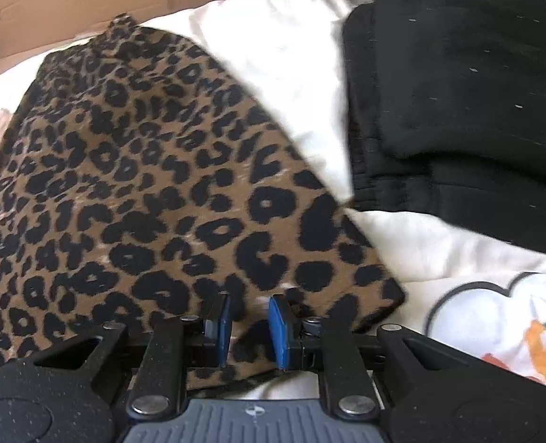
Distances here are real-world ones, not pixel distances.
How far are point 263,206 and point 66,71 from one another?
287mm

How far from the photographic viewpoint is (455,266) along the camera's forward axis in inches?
6.92

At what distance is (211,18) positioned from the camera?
353 mm

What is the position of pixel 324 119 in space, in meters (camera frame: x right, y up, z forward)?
(0.035, 0.070, 0.233)

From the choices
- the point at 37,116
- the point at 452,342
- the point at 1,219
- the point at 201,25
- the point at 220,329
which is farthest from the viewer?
the point at 201,25

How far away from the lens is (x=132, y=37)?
12.29 inches

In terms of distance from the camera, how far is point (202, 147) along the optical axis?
9.43 inches

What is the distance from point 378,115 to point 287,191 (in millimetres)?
85

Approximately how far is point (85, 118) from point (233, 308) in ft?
0.716

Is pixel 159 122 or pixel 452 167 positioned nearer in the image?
pixel 452 167

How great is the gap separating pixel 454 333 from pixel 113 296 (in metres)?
0.188

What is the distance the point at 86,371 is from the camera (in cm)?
6.1

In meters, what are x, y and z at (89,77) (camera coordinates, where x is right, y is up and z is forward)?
(-0.186, 0.147, 0.302)

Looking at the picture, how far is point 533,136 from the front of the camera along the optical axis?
0.549 feet

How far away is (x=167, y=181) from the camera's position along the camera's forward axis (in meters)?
0.230

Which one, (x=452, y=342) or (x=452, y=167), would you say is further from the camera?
(x=452, y=167)

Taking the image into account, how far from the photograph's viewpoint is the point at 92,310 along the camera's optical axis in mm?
185

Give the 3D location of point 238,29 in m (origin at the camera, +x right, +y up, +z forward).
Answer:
(-0.034, 0.198, 0.325)

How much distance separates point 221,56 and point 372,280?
26.3cm

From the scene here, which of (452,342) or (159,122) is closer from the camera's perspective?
(452,342)

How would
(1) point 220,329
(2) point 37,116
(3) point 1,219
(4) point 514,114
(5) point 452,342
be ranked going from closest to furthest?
(1) point 220,329, (5) point 452,342, (4) point 514,114, (3) point 1,219, (2) point 37,116

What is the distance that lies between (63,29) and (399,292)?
0.667 meters

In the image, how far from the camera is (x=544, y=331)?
136 mm
